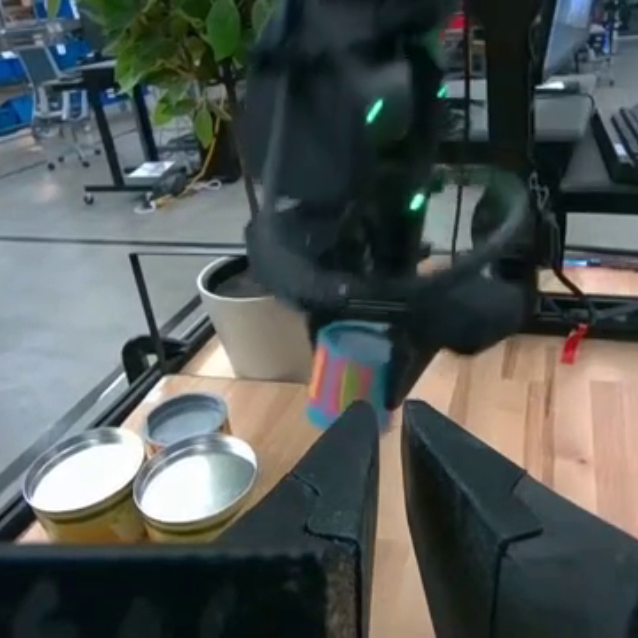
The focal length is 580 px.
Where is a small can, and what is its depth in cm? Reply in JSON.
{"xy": [80, 475], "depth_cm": 32.7}
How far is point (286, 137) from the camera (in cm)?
25.1
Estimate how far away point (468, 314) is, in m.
0.290
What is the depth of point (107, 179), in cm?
514.9
